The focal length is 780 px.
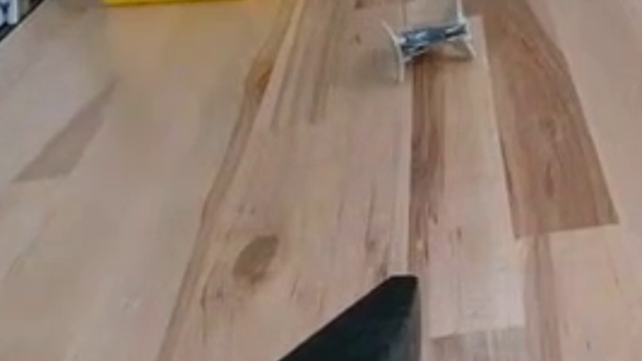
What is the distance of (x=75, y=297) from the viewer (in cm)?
35.5

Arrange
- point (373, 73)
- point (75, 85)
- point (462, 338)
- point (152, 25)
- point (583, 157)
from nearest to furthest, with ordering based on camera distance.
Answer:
point (462, 338) < point (583, 157) < point (373, 73) < point (75, 85) < point (152, 25)

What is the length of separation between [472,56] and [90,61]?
272 millimetres

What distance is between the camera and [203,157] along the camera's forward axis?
42.8cm

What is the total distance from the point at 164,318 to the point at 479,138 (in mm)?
167

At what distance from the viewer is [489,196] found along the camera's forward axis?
34.1 centimetres

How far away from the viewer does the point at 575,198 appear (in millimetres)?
324

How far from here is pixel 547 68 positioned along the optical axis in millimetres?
424

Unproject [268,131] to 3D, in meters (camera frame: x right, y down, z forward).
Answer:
(-0.026, -0.027, 0.437)

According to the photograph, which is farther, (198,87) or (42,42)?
(42,42)

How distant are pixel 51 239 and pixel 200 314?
107 millimetres

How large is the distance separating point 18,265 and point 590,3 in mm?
355

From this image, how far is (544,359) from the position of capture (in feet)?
0.846

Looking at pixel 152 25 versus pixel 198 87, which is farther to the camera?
pixel 152 25

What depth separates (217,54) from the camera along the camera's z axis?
538mm

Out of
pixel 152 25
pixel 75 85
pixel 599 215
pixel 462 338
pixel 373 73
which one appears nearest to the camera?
pixel 462 338

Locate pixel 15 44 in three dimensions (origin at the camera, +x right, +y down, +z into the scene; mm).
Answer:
(-222, -101, 635)

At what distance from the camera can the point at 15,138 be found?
498mm

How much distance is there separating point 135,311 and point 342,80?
193 mm

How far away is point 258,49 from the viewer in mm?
531

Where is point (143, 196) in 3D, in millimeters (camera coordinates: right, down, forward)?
(-85, 8, 410)

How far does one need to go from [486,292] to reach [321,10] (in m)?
0.324

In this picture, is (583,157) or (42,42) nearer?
(583,157)
